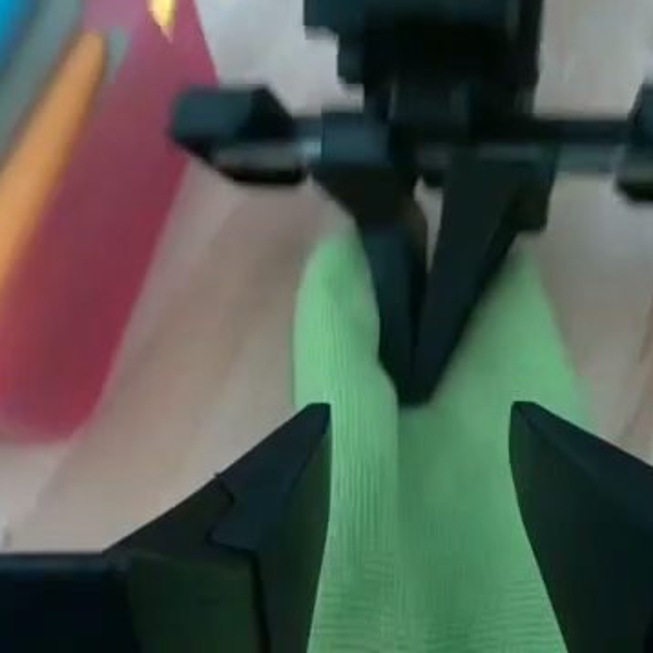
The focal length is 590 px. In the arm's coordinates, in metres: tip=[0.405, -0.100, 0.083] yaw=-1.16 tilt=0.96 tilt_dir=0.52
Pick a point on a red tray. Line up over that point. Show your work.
Red tray: at (57, 363)
Where the gripper would land: (447, 544)
Error right in the image ~ -0.144 m
Error up in the image ~ 0.072 m
Image right, in the arm's axes = (cos(yaw), sin(yaw)) = (cos(-1.16), sin(-1.16)) = (0.399, -0.917)
Image up, in the arm's axes = (-sin(yaw), cos(yaw)) = (0.917, 0.399)
Move = error right * image right + error up * image up = -0.144 * (0.399, -0.917) + 0.072 * (0.917, 0.399) = (0.009, 0.161) m
Goal = tip + move = (0.405, -0.100) + (0.009, 0.161) = (0.414, 0.061) m
Length of the move = sqrt(0.009**2 + 0.161**2) = 0.161 m
Lined up already (within 0.02 m)? 0.161 >= 0.02, so no
